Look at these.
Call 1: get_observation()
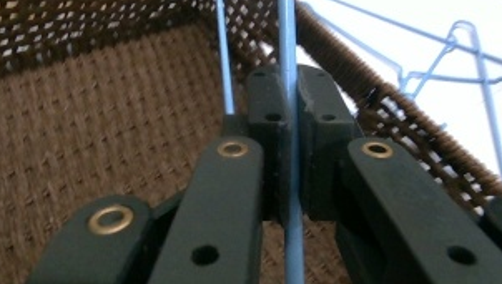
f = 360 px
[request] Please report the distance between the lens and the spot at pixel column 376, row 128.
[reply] 240 mm, roughly.
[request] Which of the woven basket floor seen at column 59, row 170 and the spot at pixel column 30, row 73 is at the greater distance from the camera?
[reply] The spot at pixel column 30, row 73 lies farther out.
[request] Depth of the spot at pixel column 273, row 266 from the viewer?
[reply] 256 mm or so.
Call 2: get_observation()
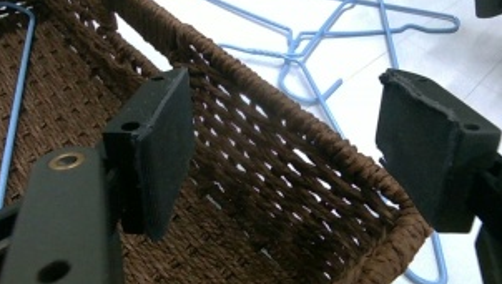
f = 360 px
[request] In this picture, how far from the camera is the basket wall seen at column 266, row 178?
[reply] About 188 mm.
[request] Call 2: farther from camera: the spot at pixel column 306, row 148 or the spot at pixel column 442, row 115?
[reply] It's the spot at pixel column 306, row 148.
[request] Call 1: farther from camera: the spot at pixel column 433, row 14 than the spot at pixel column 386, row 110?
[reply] yes
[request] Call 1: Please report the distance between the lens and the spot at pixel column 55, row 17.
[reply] It's roughly 304 mm from the lens.
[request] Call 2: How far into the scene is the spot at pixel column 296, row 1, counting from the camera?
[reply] About 425 mm.
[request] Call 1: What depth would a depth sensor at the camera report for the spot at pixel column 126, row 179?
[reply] It's roughly 270 mm from the lens.
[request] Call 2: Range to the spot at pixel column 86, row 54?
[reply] That's 310 mm.
